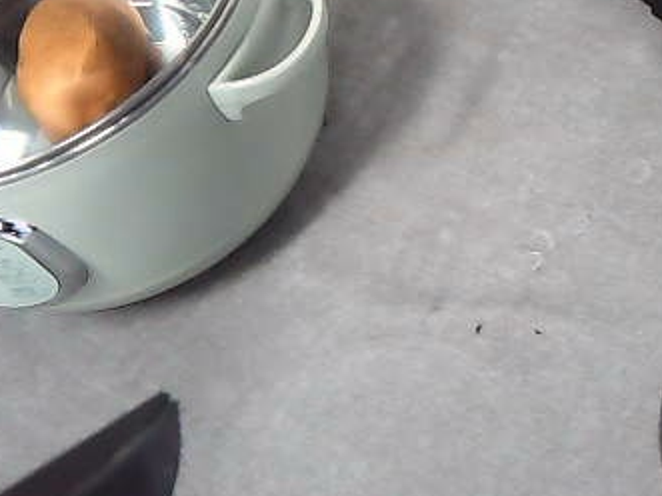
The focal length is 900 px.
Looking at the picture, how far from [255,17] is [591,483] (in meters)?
0.252

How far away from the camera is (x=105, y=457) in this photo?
0.352 ft

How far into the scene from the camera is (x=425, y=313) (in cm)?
44.7

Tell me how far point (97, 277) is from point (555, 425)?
0.223 meters

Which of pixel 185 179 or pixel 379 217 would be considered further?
pixel 379 217

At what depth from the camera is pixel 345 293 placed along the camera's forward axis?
18.27 inches

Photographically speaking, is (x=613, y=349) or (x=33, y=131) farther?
(x=33, y=131)

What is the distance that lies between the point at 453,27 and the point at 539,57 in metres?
0.058

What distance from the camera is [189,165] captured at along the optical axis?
41.0cm

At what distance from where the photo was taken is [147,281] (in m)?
0.453

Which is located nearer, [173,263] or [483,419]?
[483,419]

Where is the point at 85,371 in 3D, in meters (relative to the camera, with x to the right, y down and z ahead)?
(-0.126, 0.063, 0.486)

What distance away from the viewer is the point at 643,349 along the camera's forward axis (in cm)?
40.9

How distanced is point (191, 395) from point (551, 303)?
0.601 feet

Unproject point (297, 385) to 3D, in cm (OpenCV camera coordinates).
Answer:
(-1.6, 6.6, 44.7)

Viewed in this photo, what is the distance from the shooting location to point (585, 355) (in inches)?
16.33

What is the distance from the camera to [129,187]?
0.400m

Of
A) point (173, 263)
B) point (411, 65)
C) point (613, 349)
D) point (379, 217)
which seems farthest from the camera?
point (411, 65)

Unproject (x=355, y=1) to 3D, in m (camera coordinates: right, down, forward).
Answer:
(0.015, -0.155, 0.562)

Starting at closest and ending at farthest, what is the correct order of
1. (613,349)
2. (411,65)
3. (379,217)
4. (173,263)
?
(613,349)
(173,263)
(379,217)
(411,65)

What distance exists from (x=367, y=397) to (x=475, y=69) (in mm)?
202

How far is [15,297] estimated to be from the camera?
0.441 m
